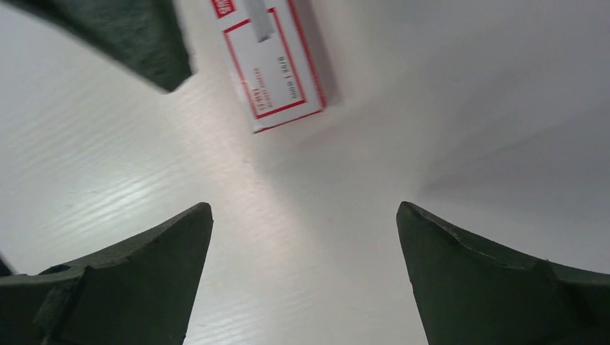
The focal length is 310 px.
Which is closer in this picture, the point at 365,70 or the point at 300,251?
the point at 365,70

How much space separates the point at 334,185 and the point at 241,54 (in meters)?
0.080

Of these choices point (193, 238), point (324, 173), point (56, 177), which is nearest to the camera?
point (193, 238)

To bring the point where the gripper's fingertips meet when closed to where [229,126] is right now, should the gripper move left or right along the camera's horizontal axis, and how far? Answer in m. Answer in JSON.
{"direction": "left", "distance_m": 0.041}

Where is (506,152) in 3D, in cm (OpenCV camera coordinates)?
(9.3, -0.9, 14.4)

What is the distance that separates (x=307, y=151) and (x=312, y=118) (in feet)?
0.057

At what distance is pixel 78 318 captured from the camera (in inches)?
2.42

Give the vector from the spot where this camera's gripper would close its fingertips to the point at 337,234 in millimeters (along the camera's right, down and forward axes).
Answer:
(19, 18, 28)

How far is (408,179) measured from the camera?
158mm

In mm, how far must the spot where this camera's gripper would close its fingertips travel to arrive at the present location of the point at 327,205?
26

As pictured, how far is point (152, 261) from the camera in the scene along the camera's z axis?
0.091 meters

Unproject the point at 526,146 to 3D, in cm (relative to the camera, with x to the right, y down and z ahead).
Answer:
(10.1, -1.2, 14.1)

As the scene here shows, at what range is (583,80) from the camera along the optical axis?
12.8 cm

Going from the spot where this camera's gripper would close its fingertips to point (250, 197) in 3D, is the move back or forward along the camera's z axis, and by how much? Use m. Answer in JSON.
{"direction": "forward", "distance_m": 0.031}

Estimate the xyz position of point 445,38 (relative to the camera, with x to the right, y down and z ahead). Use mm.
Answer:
(60, -59, 134)

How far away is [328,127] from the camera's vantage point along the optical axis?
0.157 m

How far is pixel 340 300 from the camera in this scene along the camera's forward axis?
0.631ft

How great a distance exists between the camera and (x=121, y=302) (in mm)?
76

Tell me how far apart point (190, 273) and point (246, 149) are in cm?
7.4

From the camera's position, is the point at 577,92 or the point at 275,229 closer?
the point at 577,92

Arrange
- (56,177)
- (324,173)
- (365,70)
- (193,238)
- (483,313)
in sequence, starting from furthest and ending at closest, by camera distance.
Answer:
1. (56,177)
2. (324,173)
3. (365,70)
4. (193,238)
5. (483,313)

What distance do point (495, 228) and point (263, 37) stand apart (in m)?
0.147

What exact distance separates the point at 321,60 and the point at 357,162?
54 millimetres

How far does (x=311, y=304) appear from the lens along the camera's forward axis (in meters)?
0.198

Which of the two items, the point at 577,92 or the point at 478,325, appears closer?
the point at 478,325

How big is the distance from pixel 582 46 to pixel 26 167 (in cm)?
31.9

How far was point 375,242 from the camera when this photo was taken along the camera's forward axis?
174 millimetres
